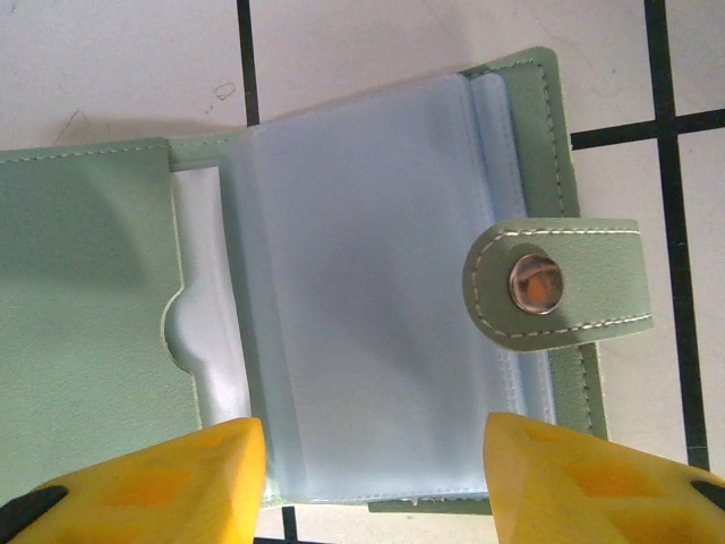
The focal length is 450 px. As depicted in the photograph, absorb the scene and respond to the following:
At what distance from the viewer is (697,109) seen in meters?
0.10

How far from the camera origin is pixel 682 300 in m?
0.10

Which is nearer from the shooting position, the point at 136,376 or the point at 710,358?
the point at 710,358

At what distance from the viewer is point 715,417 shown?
0.10m

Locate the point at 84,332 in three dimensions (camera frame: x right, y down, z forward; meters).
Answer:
(-0.076, 0.015, 0.121)

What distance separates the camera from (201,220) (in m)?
0.12

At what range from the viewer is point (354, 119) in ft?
0.38

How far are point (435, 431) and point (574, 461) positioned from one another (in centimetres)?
3.8

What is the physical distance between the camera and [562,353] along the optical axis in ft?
0.33

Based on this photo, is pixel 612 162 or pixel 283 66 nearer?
pixel 612 162

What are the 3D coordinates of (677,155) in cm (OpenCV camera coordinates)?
(6.8, -2.6, 9.6)

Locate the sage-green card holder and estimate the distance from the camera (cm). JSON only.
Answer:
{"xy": [102, 294], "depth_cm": 12.1}

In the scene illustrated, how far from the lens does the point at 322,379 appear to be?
0.368 feet

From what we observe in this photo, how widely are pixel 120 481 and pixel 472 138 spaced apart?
98 mm

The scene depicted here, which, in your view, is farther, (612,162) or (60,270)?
(60,270)

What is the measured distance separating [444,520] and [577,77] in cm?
11.1

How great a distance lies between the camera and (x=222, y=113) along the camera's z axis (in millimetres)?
127
